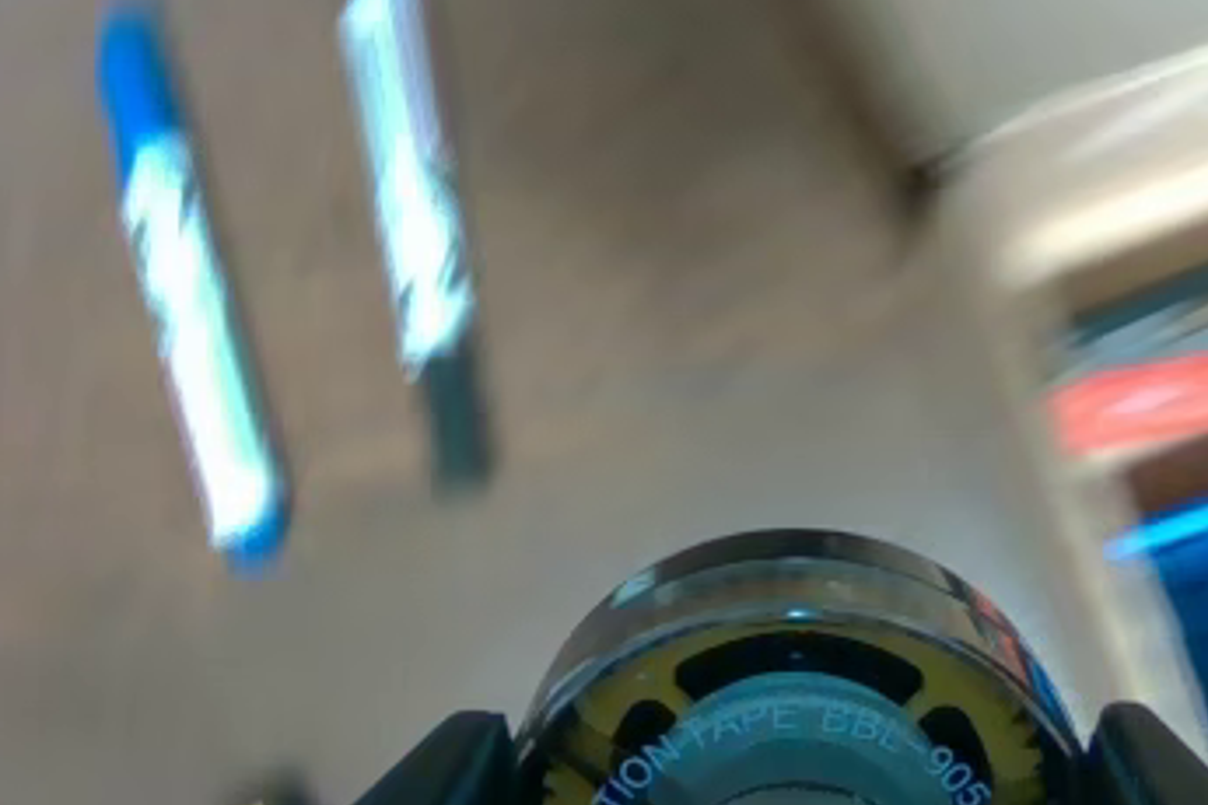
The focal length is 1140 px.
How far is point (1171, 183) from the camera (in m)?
0.28
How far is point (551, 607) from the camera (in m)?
0.29
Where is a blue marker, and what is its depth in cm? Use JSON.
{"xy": [162, 211], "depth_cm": 28.7}
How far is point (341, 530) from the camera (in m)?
0.29
